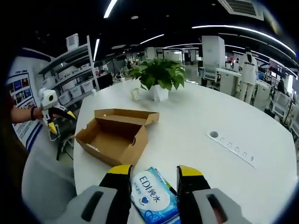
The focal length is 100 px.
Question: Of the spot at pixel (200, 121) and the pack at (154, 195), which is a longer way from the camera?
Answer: spot at pixel (200, 121)

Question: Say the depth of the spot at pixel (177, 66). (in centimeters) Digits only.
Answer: 53.4

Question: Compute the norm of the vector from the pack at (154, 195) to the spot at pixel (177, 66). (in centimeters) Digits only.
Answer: 62.9

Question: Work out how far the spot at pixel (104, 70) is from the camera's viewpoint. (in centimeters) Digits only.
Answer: 508.7

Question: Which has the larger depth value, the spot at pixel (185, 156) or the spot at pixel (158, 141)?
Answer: spot at pixel (158, 141)

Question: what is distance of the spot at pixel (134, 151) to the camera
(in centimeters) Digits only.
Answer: 29.1

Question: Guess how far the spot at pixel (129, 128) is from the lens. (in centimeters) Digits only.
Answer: 37.6

